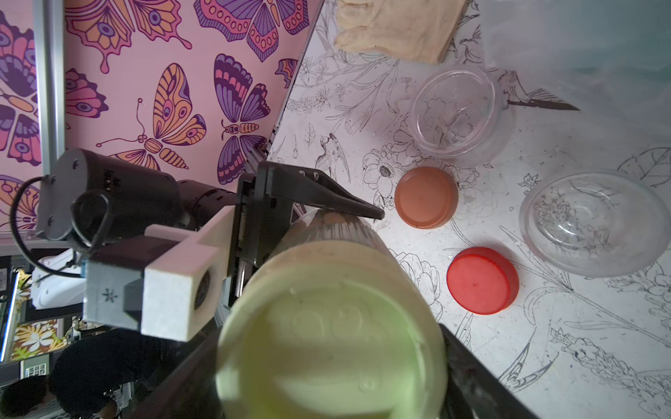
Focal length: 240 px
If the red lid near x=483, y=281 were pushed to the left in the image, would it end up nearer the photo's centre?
yes
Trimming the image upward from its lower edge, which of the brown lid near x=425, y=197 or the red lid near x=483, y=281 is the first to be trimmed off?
the red lid
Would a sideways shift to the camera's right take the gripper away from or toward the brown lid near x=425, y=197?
toward
